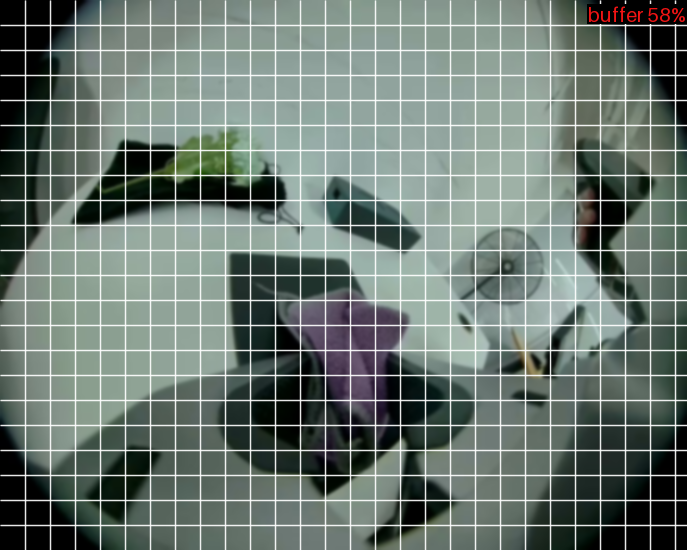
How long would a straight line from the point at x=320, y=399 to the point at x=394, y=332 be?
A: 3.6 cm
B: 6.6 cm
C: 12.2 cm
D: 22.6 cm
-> B
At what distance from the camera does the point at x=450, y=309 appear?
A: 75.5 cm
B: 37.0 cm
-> B
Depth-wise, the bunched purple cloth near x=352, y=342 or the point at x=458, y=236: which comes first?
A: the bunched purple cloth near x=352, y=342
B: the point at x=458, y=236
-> A
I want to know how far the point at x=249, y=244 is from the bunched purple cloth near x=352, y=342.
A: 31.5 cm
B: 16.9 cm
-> B
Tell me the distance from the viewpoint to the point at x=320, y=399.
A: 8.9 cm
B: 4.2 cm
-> A
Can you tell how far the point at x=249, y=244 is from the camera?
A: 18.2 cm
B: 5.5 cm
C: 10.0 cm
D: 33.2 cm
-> A
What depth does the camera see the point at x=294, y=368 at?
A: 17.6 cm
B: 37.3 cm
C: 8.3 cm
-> C
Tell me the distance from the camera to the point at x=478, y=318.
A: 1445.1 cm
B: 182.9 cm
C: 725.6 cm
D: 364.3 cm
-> B
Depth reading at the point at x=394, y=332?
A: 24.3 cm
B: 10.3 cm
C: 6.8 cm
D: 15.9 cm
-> B
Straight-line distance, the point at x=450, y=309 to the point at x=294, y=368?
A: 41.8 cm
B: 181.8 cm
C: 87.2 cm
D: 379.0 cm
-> A
